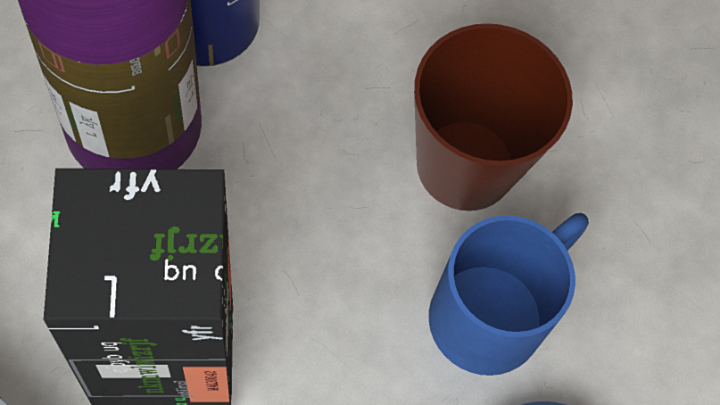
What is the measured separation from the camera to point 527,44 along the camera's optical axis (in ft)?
2.31

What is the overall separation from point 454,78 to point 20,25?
0.29m

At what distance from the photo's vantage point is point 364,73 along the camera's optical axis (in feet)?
2.62

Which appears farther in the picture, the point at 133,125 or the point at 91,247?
the point at 133,125

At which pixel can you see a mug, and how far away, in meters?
(503, 292), 0.742 meters

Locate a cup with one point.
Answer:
(486, 112)

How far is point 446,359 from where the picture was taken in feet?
2.38

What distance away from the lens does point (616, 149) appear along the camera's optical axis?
0.79 meters

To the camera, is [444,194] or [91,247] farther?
[444,194]

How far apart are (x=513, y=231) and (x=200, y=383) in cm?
20.1

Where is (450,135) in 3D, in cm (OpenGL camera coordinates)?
(5.9, 4.4, -78.1)

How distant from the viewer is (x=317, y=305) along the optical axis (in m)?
0.73

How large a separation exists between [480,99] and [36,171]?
285 mm

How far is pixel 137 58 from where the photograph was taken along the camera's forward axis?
2.018 ft

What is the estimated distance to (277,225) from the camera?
0.75m

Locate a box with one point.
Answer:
[143,292]

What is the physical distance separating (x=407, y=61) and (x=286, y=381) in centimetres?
23.3

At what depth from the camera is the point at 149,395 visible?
25.05 inches

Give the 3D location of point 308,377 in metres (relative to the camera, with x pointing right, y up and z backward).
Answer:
(-0.031, -0.105, -0.715)

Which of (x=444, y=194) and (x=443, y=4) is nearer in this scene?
(x=444, y=194)
